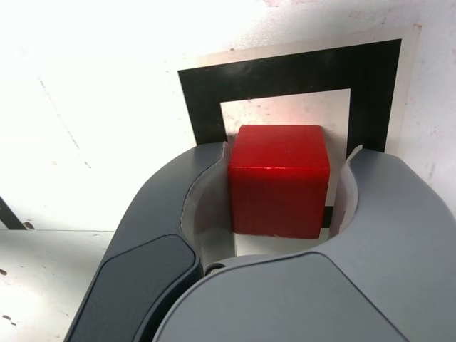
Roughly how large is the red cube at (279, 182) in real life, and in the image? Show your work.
Actual span ≈ 5.3 cm
Endpoints: (279, 125), (279, 236)
Span in the image = 236 - 125 = 111 px
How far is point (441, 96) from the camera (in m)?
0.120
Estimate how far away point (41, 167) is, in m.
0.187
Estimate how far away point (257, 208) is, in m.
0.118
